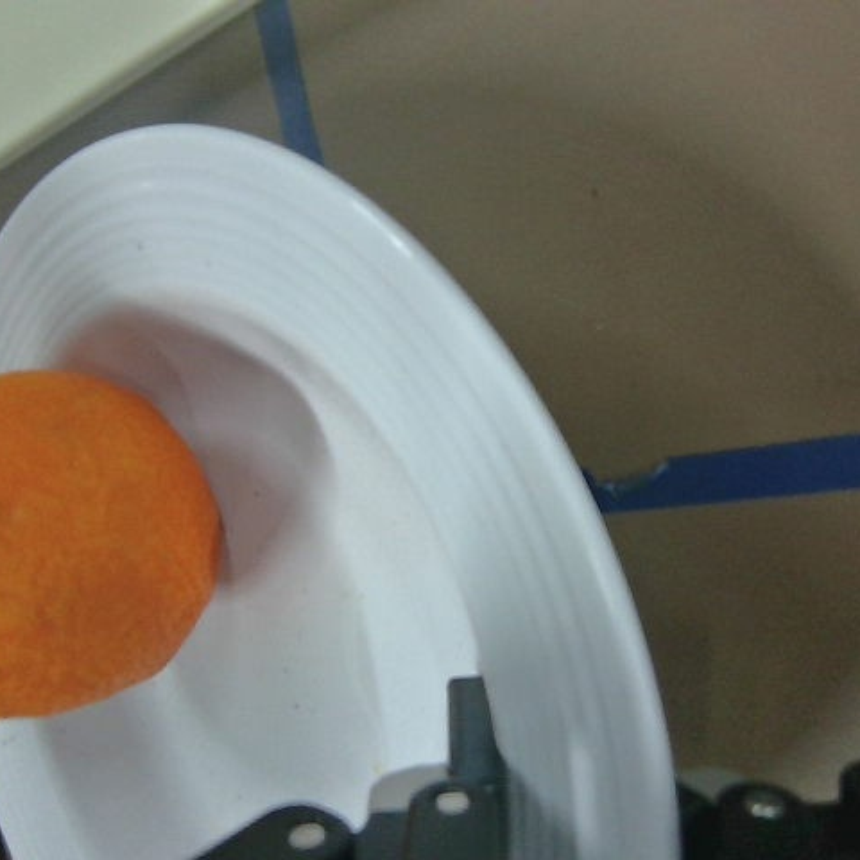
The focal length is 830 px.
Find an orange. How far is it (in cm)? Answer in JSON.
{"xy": [42, 518], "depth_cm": 15.4}
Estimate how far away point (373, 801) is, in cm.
11.9
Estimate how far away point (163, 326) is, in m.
0.166
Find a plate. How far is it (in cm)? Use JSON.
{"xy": [416, 536], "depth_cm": 15.9}
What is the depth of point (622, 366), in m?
0.162
